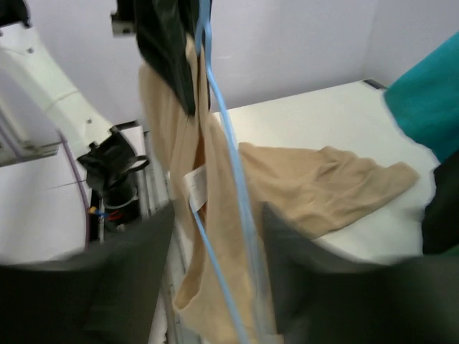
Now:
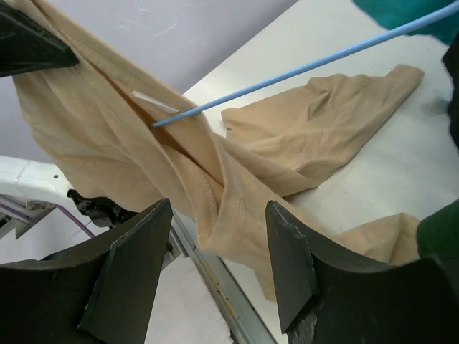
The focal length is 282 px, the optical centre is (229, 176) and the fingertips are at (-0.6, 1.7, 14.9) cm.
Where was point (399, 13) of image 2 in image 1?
[415, 122]
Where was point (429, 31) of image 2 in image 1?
[431, 146]
